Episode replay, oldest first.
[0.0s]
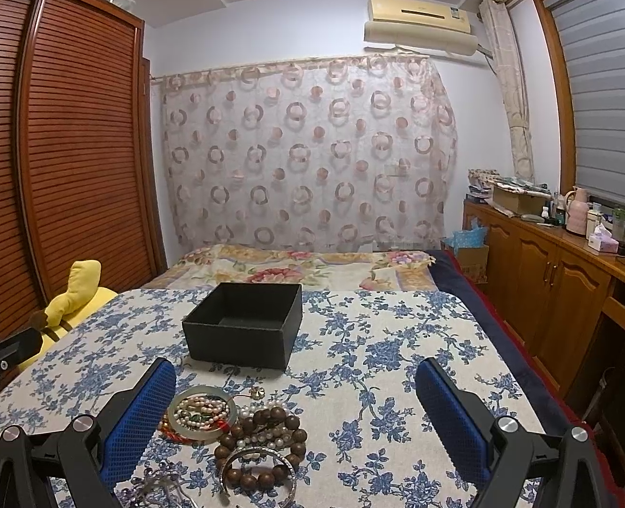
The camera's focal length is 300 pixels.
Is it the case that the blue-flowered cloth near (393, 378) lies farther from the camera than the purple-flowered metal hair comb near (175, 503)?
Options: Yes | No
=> Yes
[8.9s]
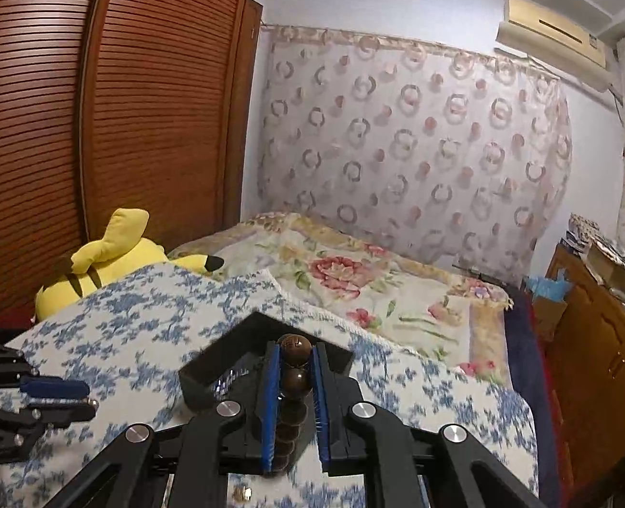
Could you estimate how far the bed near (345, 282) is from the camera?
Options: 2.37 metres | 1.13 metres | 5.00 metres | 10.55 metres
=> 1.13 metres
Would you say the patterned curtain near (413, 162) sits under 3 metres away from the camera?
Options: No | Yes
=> Yes
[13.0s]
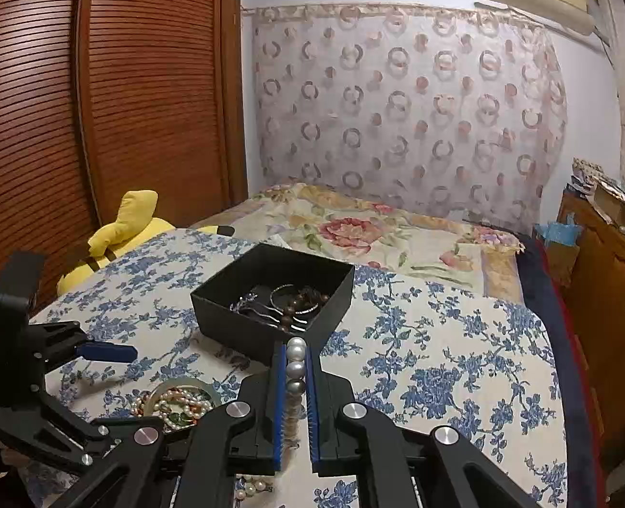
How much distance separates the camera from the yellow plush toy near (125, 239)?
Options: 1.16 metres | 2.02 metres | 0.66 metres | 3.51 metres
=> 0.66 metres
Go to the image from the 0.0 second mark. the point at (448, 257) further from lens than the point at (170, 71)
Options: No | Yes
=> No
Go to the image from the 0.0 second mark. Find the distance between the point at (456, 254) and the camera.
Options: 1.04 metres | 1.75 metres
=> 1.75 metres
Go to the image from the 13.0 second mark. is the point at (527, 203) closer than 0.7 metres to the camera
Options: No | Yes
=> No
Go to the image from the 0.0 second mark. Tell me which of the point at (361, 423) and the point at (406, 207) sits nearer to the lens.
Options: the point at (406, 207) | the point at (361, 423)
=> the point at (361, 423)
